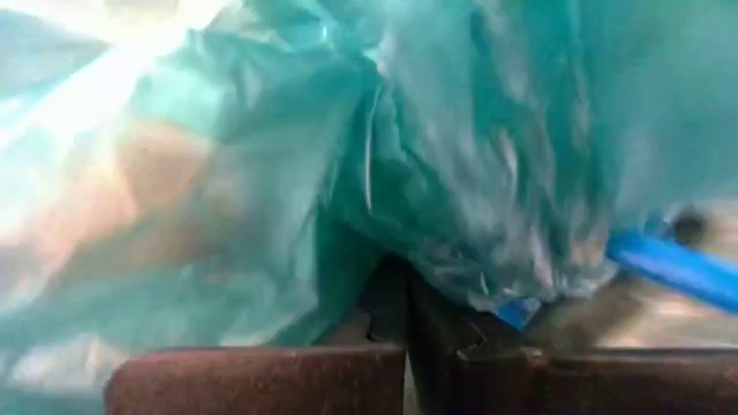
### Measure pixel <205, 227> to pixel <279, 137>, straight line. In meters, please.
0.031

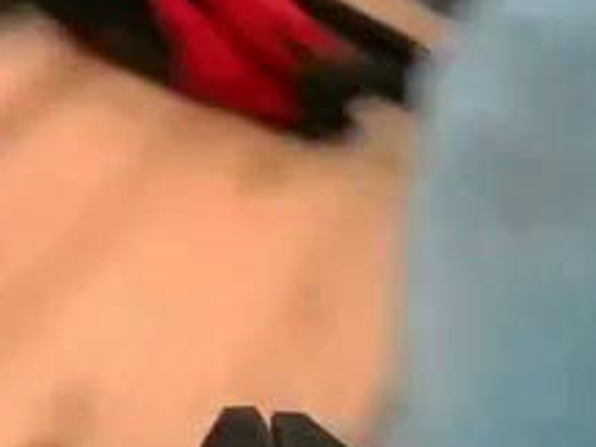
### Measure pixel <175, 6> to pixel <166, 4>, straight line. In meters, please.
0.006

